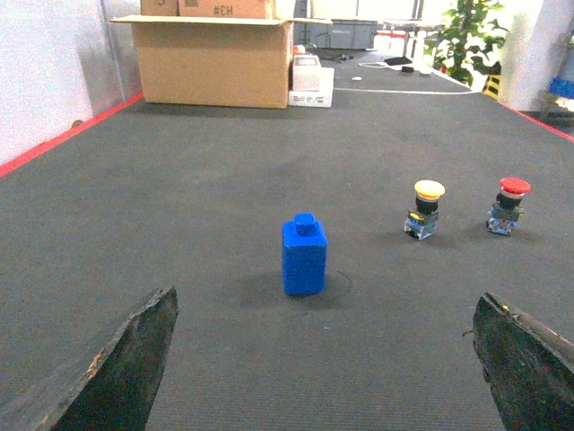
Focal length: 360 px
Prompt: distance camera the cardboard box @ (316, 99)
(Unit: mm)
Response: 1169 millimetres.

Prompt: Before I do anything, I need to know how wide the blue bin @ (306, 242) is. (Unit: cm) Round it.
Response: 5 centimetres.

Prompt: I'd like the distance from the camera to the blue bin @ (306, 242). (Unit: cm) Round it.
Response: 39 centimetres.

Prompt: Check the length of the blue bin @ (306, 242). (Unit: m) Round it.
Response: 0.09 metres.

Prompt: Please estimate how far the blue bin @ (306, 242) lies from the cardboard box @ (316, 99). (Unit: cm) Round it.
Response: 89 centimetres.

